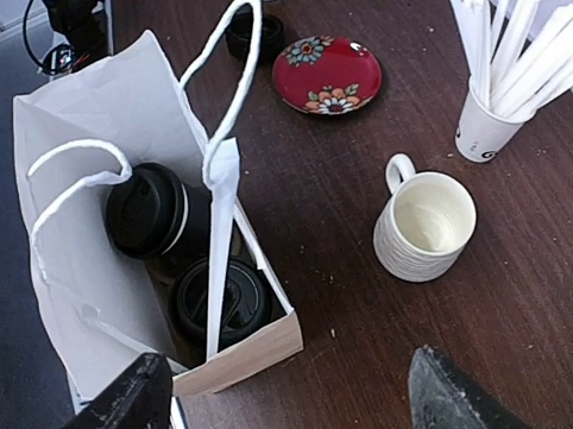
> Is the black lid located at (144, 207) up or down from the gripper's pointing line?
Down.
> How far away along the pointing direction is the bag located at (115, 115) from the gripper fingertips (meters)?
0.22 meters.
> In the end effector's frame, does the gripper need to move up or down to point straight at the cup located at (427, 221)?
Down.
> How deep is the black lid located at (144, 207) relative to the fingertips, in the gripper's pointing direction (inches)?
9 inches.
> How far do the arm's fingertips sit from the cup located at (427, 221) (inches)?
15 inches.
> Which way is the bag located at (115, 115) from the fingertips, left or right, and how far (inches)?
Left by 5 inches.
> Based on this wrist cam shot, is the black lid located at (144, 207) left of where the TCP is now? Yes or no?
Yes.
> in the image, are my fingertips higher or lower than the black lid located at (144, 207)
Lower.
